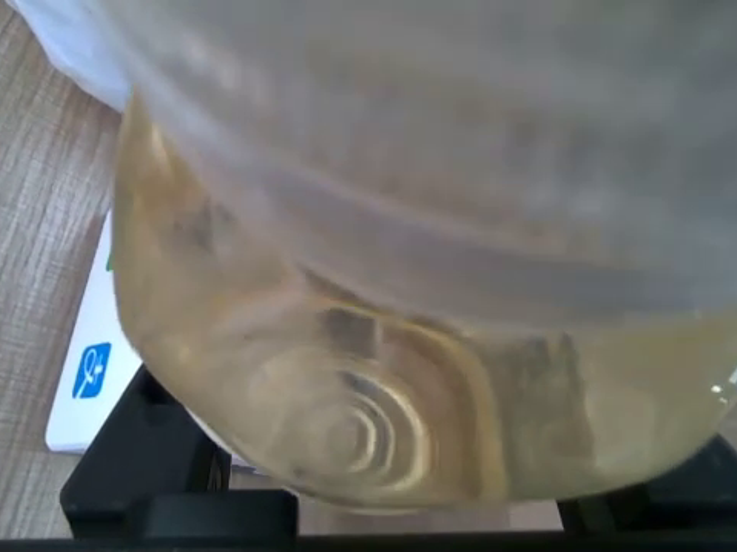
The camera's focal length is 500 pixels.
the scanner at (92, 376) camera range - 157 mm.
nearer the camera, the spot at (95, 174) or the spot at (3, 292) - The spot at (3, 292).
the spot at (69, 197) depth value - 188 mm.
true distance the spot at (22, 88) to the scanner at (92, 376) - 117 mm.
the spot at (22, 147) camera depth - 178 mm.
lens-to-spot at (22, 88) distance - 182 mm.
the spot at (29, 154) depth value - 179 mm.
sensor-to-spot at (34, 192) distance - 178 mm.
